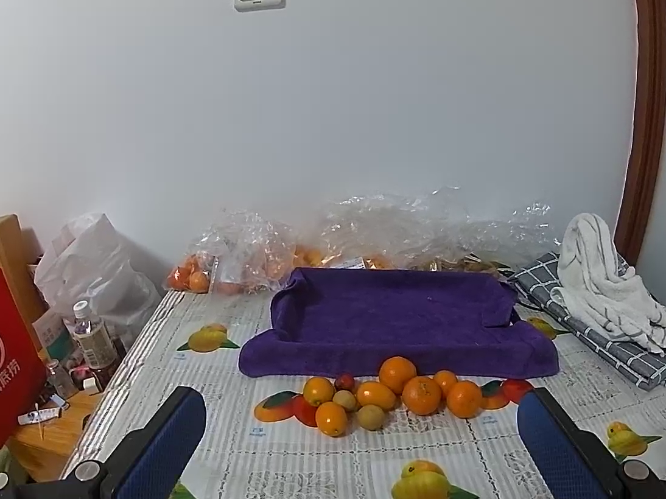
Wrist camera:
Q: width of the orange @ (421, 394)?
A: 4.3 centimetres
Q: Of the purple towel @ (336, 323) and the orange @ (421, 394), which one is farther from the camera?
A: The purple towel
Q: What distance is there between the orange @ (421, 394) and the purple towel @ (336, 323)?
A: 19.0 centimetres
